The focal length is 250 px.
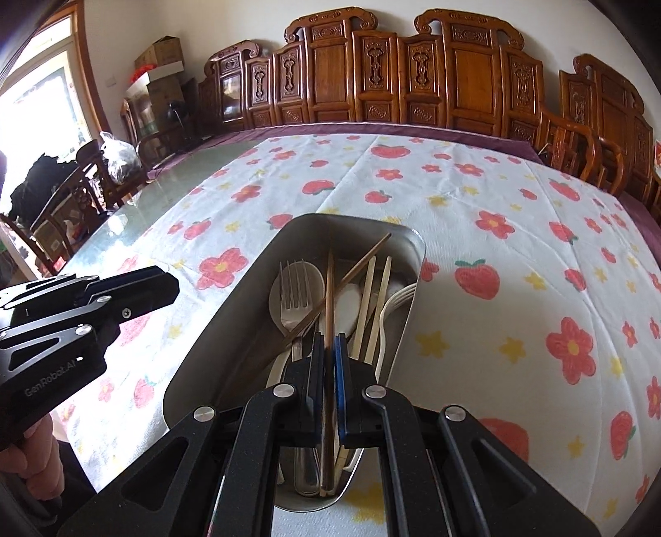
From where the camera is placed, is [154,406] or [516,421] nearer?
[516,421]

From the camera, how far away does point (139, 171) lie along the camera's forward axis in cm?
125.1

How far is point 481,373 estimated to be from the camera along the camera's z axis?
15.7cm

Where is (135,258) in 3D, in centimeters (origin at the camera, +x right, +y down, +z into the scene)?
(-32.5, -3.5, 33.6)

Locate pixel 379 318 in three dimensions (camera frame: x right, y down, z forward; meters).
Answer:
(0.037, 0.029, 0.184)

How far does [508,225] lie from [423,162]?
204mm

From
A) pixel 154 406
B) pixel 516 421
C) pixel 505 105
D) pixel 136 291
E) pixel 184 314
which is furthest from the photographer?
pixel 505 105

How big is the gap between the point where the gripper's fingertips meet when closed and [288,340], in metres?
0.06

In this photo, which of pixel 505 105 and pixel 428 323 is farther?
pixel 505 105

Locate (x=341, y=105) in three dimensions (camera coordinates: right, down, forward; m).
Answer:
(0.060, -0.867, 1.060)

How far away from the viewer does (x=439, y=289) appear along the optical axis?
0.21 metres

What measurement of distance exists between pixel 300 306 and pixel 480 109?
1.19m

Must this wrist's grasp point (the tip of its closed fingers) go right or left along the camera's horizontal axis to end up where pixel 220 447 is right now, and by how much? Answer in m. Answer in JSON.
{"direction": "left", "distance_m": 0.035}

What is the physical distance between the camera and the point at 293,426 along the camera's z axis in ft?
0.22

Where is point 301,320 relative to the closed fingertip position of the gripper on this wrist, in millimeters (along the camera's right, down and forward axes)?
(-22, -5, 61)

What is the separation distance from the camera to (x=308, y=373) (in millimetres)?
92

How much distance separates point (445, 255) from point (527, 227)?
0.15 m

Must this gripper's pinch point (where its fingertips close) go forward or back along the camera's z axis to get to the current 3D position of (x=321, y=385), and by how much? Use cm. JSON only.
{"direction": "back", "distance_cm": 4.3}

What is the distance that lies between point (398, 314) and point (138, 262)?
1.262 feet

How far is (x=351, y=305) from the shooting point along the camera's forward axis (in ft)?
0.65

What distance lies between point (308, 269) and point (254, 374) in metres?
0.10

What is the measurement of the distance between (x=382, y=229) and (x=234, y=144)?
71.2cm

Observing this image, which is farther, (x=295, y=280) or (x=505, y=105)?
(x=505, y=105)

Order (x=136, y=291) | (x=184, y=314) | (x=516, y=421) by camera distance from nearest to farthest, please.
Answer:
1. (x=136, y=291)
2. (x=516, y=421)
3. (x=184, y=314)

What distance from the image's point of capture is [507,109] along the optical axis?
0.72m

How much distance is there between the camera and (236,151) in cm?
62.6

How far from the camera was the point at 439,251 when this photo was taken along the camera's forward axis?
9.74 inches
